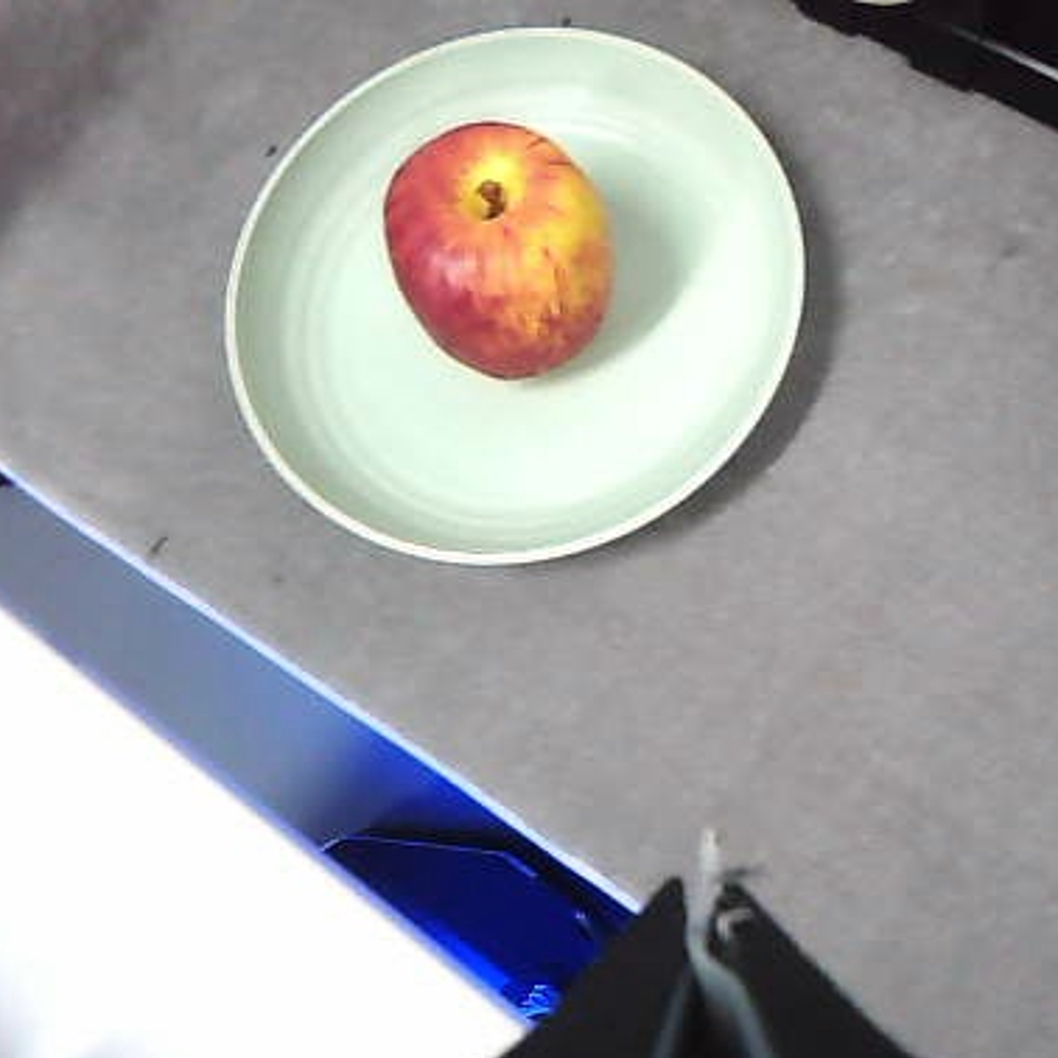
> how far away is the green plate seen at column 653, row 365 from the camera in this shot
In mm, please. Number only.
437
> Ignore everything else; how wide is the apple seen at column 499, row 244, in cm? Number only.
6.7
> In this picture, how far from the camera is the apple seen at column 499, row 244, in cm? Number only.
38.2
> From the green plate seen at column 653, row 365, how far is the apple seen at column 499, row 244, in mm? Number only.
74
